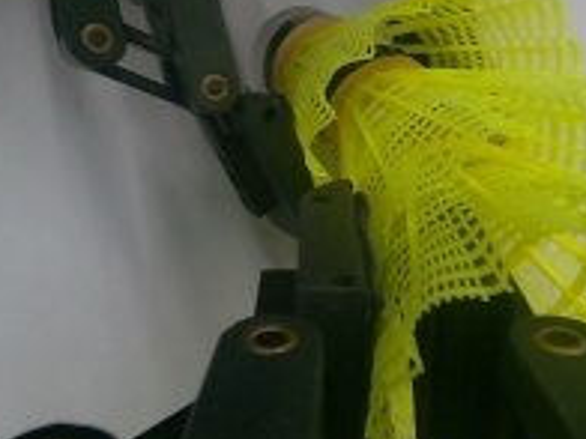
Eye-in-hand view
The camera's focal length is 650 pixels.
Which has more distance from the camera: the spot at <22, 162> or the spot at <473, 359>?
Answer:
spot at <22, 162>
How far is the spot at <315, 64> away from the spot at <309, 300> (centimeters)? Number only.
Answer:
5.5
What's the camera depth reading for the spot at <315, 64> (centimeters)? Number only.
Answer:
11.3
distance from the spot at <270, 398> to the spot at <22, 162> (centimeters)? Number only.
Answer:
12.4
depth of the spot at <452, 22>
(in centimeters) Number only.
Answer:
11.9
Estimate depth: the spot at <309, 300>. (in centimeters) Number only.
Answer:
7.1
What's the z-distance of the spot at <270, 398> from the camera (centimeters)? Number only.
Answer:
5.9
